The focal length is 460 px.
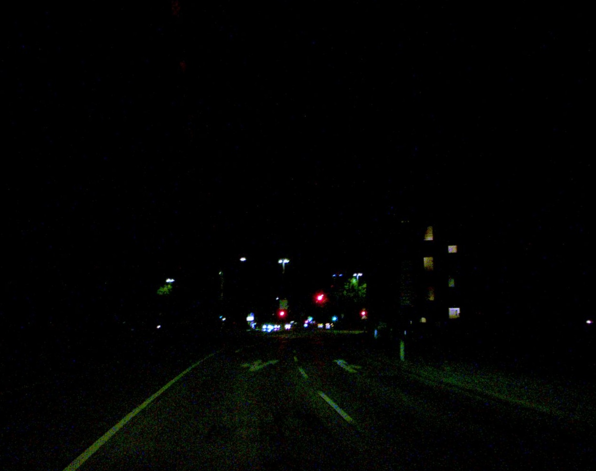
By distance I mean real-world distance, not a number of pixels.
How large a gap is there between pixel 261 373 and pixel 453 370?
552 cm

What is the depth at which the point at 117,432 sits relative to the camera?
5.94m

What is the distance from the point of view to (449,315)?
45.4 m

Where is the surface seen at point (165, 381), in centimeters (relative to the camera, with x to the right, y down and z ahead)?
(-346, 379, 1165)

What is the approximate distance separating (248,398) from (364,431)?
345 centimetres

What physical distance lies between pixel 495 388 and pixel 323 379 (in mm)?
4259

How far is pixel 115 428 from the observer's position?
605 cm

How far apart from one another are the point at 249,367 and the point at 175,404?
25.4 feet

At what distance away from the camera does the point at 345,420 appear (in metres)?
7.22

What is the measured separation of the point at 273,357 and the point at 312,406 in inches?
501

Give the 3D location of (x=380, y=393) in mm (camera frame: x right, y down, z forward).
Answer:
(1832, 3388, 10248)

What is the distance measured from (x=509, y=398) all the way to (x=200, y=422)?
5.91 meters

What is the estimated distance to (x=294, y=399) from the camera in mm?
9212

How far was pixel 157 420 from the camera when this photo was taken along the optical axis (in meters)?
6.75

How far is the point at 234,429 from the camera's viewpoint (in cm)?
647

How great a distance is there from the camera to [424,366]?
15.2 m

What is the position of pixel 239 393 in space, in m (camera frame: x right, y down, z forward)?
(-1.24, 3.45, 9.99)

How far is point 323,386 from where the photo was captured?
1116cm
